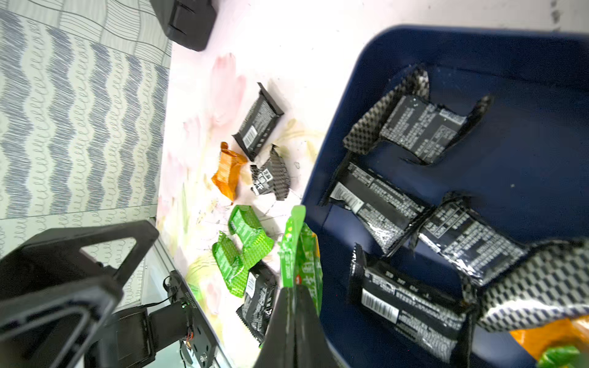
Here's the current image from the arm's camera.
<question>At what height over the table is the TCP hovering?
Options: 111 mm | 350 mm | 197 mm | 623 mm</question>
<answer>111 mm</answer>
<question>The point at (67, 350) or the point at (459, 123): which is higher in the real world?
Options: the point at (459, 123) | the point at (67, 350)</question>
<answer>the point at (67, 350)</answer>
